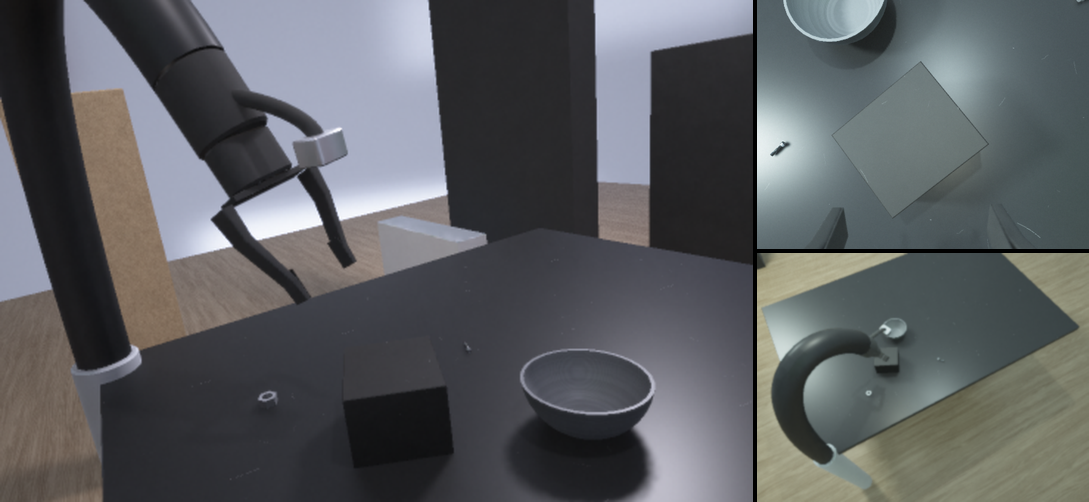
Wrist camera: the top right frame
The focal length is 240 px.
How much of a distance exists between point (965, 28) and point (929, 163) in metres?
0.172

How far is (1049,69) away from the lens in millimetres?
266

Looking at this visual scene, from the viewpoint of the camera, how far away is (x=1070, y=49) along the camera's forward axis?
0.871 ft

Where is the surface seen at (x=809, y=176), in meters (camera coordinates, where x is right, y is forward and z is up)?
(-0.141, 0.286, -0.065)

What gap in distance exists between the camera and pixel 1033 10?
0.902 ft

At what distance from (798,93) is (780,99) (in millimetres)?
25

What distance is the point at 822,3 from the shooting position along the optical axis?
0.974ft

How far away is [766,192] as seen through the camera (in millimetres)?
291

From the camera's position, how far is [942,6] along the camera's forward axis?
0.944 ft

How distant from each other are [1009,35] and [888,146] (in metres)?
0.188

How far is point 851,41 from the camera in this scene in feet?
0.854

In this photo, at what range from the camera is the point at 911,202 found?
0.198 metres

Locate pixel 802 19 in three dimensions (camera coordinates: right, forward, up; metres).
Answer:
(-0.137, 0.274, 0.118)

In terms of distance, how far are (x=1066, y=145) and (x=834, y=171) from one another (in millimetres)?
267

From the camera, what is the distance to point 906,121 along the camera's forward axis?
8.09 inches

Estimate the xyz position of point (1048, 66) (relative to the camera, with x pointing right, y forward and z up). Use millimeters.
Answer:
(138, 266, 63)
